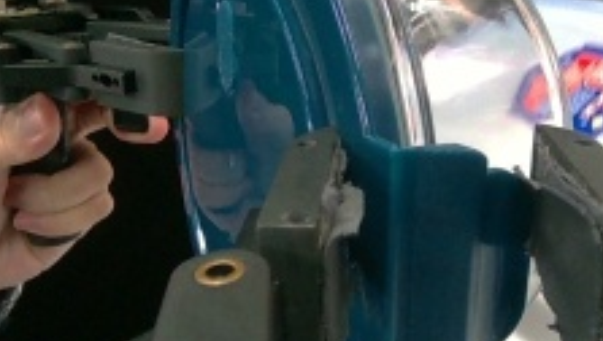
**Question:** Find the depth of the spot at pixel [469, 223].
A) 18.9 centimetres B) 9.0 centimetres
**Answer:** B

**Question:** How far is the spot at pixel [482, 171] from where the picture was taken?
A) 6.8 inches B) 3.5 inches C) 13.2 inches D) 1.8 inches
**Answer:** B

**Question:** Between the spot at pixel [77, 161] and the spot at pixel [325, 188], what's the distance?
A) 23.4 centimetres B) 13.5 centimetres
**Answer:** A

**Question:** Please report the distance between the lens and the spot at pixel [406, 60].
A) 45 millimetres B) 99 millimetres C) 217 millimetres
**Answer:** B

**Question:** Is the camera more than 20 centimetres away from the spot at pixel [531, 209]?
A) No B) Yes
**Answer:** A

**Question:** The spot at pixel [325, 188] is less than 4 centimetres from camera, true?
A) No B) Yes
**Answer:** A

